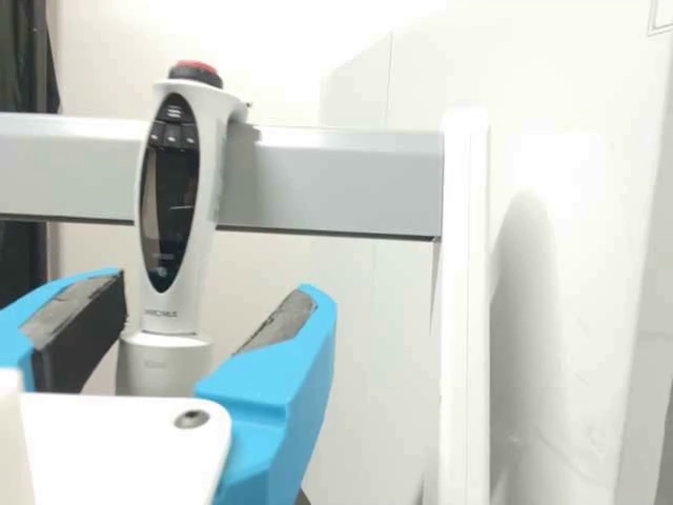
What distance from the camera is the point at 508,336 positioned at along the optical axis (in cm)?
24.4

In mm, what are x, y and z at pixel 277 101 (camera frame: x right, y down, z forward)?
(-137, -323, 986)

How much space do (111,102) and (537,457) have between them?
1082 millimetres

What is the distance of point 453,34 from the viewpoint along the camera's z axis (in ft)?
0.93

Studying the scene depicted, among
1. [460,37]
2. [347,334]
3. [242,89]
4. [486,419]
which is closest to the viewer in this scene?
[486,419]

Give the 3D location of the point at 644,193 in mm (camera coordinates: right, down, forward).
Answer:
(120, -23, 184)

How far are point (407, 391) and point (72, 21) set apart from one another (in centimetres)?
111.0

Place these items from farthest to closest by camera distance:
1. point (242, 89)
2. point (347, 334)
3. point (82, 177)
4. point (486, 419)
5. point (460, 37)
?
point (242, 89) → point (347, 334) → point (460, 37) → point (82, 177) → point (486, 419)

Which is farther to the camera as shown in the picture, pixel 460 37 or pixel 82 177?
pixel 460 37

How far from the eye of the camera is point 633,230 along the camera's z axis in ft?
0.61

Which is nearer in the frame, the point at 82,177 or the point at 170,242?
the point at 170,242

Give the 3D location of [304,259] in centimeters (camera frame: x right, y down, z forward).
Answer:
(-7.9, 1.6, 99.3)

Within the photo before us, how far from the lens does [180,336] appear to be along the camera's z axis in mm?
186

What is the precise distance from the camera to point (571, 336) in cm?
21.0

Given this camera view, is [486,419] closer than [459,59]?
Yes

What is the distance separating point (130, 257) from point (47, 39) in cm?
49.4

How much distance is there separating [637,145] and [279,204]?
0.15 meters

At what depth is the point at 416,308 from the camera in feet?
1.01

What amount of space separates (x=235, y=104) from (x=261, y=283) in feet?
2.69

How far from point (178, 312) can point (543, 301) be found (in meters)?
0.17

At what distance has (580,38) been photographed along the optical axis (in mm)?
207

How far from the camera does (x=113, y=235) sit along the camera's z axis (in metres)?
1.02

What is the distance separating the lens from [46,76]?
39.11 inches
